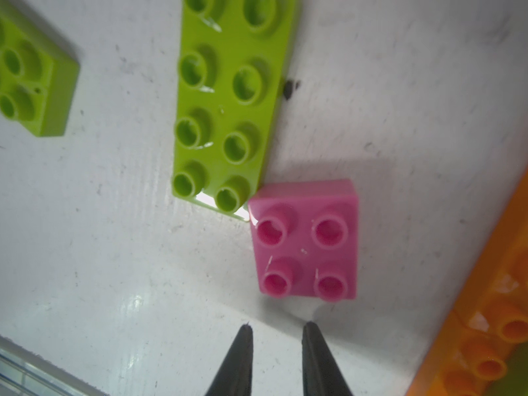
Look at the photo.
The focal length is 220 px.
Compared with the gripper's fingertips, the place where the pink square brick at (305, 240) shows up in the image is higher.
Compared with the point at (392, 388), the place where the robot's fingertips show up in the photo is higher.
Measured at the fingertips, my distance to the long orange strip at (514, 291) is 8.2 centimeters.
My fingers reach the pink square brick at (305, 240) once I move 1.2 centimeters to the right, 4.6 centimeters up and 0.3 centimeters back.
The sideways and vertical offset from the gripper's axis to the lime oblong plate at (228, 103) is 1.3 centimeters to the left and 8.2 centimeters up.
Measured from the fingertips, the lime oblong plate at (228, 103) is 8.5 centimeters away.
